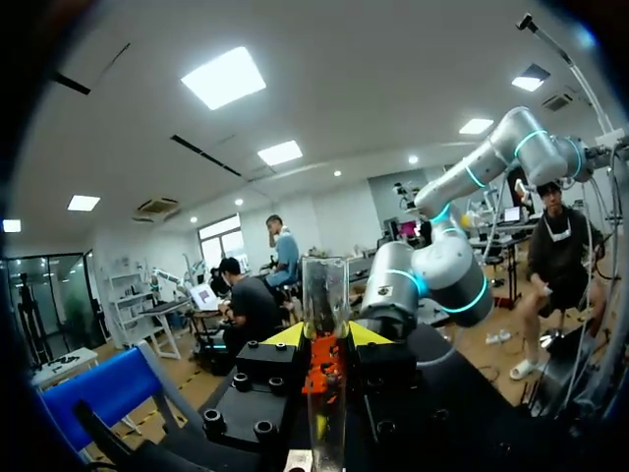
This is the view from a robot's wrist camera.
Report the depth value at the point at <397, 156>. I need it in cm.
405.1
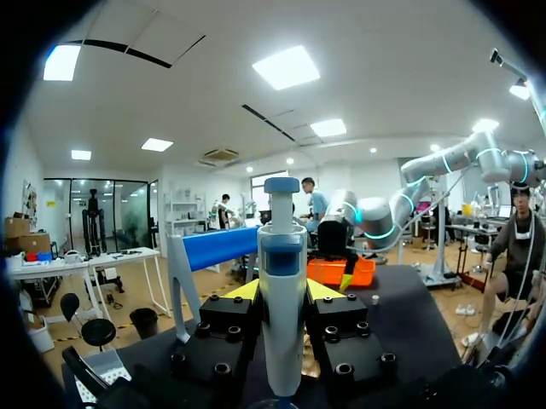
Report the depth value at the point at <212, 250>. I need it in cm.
35.7
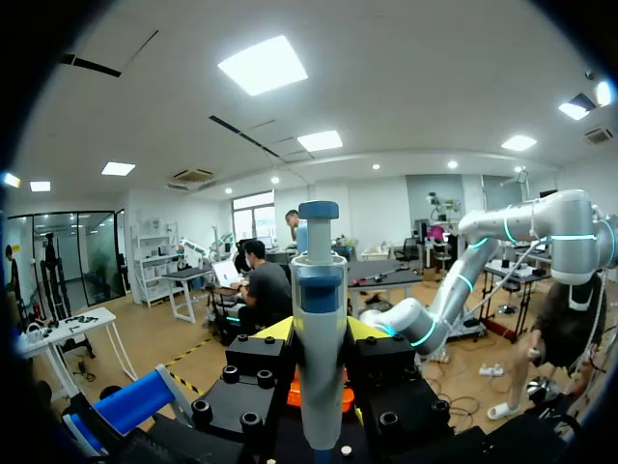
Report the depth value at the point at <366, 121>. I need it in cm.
236.1
